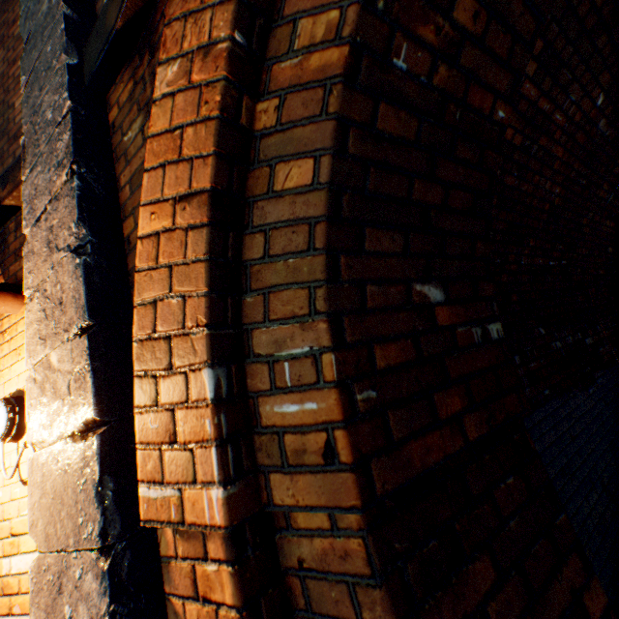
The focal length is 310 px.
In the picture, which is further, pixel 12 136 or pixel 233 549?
pixel 12 136

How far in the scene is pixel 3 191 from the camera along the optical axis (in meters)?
2.24

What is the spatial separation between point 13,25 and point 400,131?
436 cm

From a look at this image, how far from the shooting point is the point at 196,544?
0.83m

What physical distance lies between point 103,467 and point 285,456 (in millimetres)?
720

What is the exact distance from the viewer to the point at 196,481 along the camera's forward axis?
82cm

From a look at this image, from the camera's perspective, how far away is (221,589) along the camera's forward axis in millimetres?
761

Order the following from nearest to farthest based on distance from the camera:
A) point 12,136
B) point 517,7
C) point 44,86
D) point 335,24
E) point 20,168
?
point 335,24
point 517,7
point 44,86
point 20,168
point 12,136

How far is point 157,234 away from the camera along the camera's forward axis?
3.30ft

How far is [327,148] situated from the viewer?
2.52 feet

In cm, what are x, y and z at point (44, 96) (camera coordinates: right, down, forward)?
(-154, -124, 180)

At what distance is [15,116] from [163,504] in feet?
11.4

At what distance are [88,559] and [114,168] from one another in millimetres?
1702

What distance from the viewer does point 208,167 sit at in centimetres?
86

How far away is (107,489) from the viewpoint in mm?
1065

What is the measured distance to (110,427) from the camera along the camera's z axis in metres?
1.13

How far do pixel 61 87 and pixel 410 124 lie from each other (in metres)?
1.89

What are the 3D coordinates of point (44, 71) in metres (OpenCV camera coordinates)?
(-1.58, -1.42, 1.85)

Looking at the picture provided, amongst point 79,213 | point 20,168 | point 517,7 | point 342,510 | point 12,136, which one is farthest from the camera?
point 12,136

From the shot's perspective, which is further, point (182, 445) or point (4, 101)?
point (4, 101)

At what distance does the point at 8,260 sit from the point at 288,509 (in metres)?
2.76

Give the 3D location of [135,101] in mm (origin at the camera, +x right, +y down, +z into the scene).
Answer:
(-869, -1043, 1549)

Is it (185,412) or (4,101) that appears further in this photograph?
(4,101)
